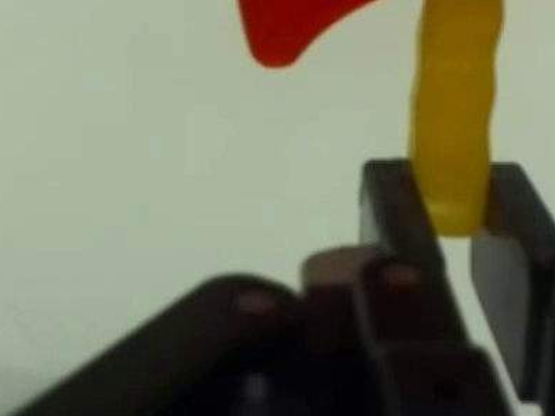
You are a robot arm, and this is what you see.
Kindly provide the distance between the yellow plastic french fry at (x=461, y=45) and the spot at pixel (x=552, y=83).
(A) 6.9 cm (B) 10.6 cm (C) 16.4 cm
B
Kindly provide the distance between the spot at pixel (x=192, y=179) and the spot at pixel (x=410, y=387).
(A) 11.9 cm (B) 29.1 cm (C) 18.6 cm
C
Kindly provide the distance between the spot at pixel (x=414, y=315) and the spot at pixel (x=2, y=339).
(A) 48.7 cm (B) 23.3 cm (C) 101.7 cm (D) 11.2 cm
B
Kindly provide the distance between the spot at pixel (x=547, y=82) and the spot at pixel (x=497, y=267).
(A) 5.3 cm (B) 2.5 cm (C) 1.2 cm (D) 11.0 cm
D
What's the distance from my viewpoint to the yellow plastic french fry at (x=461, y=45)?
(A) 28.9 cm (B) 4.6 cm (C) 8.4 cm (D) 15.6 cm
D
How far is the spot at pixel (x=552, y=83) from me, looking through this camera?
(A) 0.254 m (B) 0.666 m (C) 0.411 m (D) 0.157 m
A
